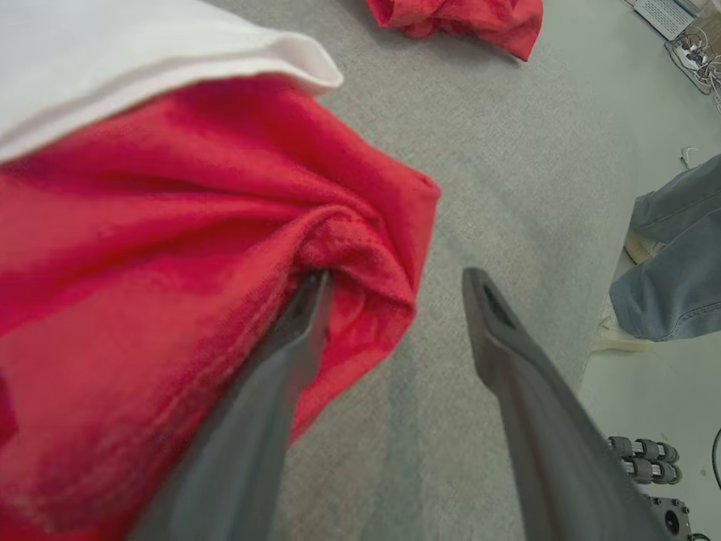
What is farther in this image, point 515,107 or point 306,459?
point 515,107

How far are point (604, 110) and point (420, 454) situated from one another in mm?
315

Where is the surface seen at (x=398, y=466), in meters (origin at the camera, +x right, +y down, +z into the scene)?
(0.012, 0.060, 0.114)

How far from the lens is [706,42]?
1741mm

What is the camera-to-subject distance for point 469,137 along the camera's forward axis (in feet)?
0.625

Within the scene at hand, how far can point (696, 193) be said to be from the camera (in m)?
0.575

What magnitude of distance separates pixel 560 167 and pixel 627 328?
1.666ft

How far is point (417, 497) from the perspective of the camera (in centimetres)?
11.3

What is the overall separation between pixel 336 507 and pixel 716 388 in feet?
3.347

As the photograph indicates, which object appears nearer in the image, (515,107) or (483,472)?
(483,472)

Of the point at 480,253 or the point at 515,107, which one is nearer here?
the point at 480,253

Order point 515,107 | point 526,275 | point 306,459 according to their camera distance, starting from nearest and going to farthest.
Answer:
1. point 306,459
2. point 526,275
3. point 515,107

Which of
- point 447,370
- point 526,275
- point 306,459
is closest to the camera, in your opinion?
point 306,459

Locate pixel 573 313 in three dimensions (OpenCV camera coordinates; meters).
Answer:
(0.108, 0.022, 0.180)

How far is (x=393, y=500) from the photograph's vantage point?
109 mm

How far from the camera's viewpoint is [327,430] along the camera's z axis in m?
0.109

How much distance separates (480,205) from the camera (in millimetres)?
173

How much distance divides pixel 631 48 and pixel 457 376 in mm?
2245

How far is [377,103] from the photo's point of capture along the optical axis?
0.567 ft

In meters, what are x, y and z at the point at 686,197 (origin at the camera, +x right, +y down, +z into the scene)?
(0.577, -0.129, 0.595)

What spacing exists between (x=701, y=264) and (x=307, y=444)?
625mm

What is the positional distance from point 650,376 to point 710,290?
26.3 centimetres

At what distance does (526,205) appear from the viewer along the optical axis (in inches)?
7.46
